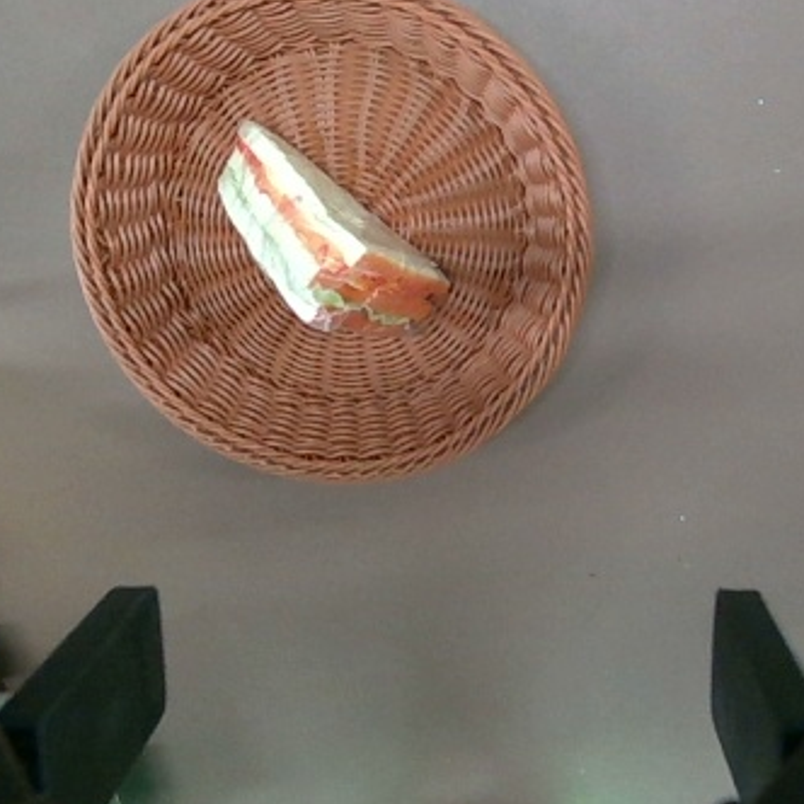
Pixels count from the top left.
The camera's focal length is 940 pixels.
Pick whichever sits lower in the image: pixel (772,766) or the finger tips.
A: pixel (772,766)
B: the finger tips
A
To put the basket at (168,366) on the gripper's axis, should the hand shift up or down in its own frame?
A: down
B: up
A
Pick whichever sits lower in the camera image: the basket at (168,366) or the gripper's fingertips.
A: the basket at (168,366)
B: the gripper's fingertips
B
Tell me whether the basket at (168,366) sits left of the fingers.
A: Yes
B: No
A
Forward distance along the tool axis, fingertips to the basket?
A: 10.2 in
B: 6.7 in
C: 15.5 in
C
